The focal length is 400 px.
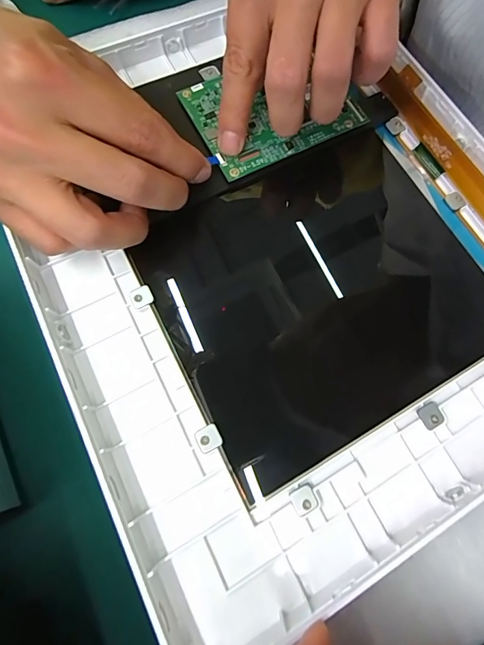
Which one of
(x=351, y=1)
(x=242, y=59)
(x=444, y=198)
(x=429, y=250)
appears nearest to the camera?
(x=351, y=1)

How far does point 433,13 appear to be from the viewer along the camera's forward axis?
0.694 ft

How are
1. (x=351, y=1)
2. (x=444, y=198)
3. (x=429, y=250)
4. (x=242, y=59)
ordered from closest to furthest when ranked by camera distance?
1. (x=351, y=1)
2. (x=242, y=59)
3. (x=444, y=198)
4. (x=429, y=250)

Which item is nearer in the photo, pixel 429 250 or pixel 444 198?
pixel 444 198

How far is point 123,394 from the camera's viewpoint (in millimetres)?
197

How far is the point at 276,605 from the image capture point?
174 millimetres

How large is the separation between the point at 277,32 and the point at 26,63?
9.8 centimetres

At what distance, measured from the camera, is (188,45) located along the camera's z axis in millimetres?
242

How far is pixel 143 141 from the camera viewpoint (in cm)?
16.8

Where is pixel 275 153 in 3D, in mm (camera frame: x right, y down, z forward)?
(20, -98, 212)

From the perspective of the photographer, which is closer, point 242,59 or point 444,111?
point 242,59

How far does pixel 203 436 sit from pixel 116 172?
11.9 cm

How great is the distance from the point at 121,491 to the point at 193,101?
20.5 centimetres

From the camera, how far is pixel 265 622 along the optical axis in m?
0.17

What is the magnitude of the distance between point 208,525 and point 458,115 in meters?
0.25

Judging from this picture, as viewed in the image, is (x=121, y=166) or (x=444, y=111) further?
(x=444, y=111)

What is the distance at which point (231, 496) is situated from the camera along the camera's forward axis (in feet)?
0.59

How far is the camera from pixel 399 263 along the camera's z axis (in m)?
0.38

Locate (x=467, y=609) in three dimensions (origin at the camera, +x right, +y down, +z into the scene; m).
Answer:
(0.095, 0.116, 0.173)

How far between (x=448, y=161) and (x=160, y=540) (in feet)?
0.78

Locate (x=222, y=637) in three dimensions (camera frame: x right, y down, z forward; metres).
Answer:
(-0.006, 0.119, 0.172)

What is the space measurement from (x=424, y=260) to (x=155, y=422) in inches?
10.68

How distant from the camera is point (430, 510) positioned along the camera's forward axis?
17.9cm
